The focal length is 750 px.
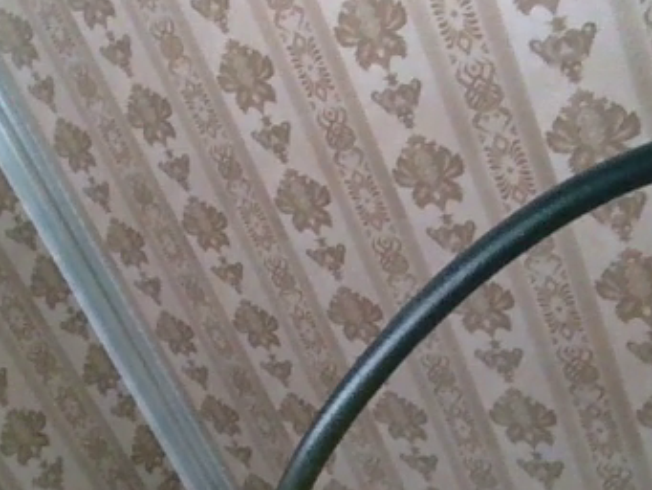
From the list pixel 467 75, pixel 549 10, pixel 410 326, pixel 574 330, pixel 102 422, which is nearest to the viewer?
pixel 410 326

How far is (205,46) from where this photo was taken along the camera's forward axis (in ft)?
2.326

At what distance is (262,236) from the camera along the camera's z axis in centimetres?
79.7

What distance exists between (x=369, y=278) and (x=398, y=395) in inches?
5.76

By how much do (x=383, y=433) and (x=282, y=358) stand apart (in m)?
0.144

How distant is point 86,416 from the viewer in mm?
934

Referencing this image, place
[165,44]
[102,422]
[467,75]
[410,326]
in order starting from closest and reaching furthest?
[410,326] < [467,75] < [165,44] < [102,422]

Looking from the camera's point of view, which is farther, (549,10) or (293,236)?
(293,236)

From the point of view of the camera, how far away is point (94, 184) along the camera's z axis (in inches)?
34.86

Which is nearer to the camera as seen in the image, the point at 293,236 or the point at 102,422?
the point at 293,236

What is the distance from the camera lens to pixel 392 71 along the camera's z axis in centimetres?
63.1

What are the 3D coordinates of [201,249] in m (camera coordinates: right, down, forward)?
(-0.144, 0.006, 0.853)

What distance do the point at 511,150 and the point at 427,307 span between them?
555 mm

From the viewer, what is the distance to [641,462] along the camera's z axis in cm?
70.4

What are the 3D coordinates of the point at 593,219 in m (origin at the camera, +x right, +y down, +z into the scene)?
(0.212, -0.020, 0.612)

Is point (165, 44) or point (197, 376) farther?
point (197, 376)

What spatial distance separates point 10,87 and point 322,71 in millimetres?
429

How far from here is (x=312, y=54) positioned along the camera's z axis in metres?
0.660

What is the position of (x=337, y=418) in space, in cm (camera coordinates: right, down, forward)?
(0.1, 1.9, 8.3)

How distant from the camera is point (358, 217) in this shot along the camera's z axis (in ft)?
2.377

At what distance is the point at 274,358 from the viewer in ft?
2.911

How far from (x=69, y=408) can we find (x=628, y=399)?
64.1 centimetres

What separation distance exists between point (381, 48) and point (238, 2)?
142 mm
